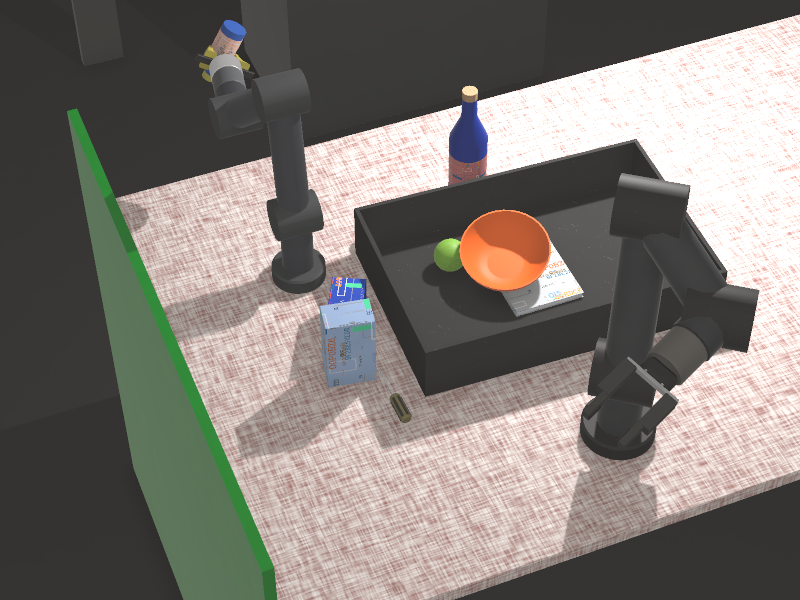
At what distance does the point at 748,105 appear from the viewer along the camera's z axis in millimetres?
3752

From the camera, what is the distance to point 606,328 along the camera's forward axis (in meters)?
3.229

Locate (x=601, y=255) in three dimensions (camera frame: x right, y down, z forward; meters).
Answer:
(0.398, -0.088, 3.432)

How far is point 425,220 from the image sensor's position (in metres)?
3.438

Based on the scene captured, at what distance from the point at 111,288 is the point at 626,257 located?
1172 millimetres

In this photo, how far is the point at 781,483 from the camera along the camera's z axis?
10.068 ft

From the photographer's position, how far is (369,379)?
3208mm

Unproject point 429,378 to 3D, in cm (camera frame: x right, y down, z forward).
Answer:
(5.4, 14.2, 315.2)

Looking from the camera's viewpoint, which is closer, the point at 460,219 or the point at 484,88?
the point at 460,219

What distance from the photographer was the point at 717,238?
346.8cm

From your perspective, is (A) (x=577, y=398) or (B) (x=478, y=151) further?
(B) (x=478, y=151)

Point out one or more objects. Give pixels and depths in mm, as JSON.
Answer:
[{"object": "screwdriver", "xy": [398, 404], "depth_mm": 3145}, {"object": "box", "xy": [348, 342], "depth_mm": 3124}]

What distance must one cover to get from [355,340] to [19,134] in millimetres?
2232

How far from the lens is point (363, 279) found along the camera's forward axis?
3284mm

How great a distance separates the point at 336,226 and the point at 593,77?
726 millimetres

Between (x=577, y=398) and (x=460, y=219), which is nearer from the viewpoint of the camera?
(x=577, y=398)

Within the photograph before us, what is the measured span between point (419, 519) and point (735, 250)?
911mm

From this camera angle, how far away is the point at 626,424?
304.8 cm
